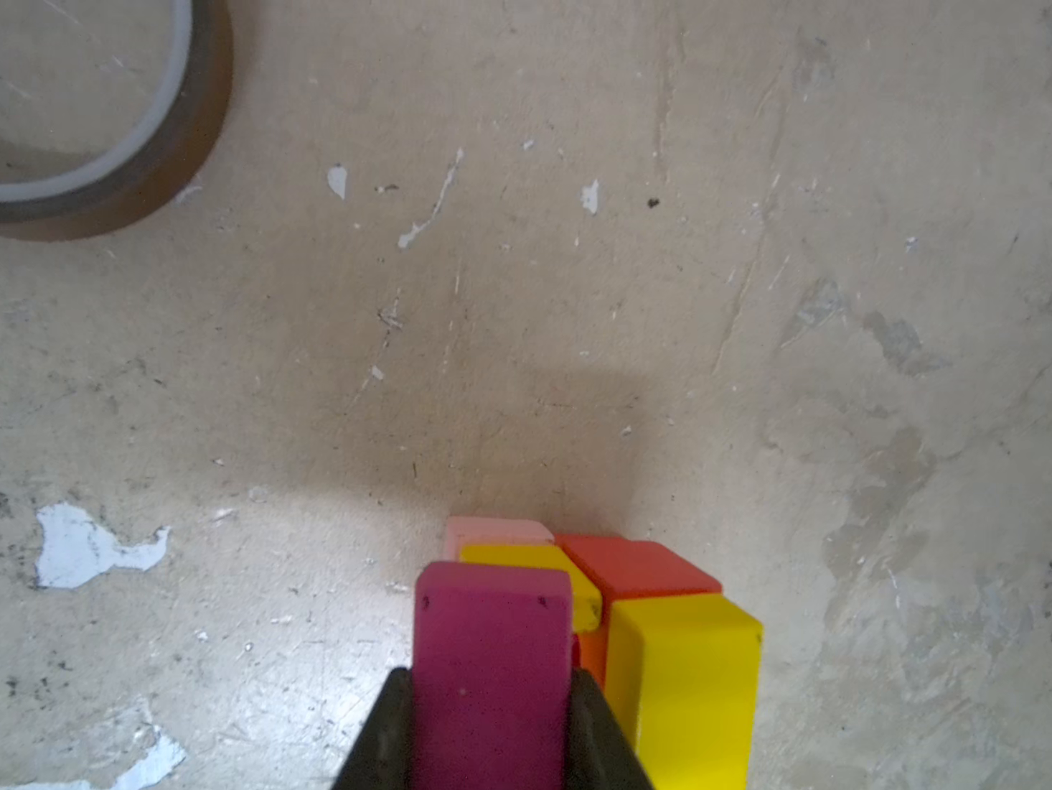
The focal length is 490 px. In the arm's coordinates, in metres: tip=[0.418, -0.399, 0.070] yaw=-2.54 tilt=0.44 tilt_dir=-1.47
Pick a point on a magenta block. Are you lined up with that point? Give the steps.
Magenta block: at (491, 745)
Spot straight below the gripper: (485, 705)
Offset right in the image ≈ -0.002 m
Offset up in the image ≈ 0.004 m
Image right, in the arm's axes = (cos(yaw), sin(yaw)) = (cos(-2.54), sin(-2.54)) = (-0.824, -0.566)
Image up, in the arm's axes = (-sin(yaw), cos(yaw)) = (0.566, -0.824)
Move = offset right · image right + offset up · image up = -0.002 · (-0.824, -0.566) + 0.004 · (0.566, -0.824) = (0.004, -0.002) m
Target = tip + move = (0.418, -0.399) + (0.004, -0.002) = (0.422, -0.401) m
Length of the move = √(0.004² + (-0.002)²) = 0.004 m
Lined up (within 0.02 m)? 0.004 < 0.02, so yes
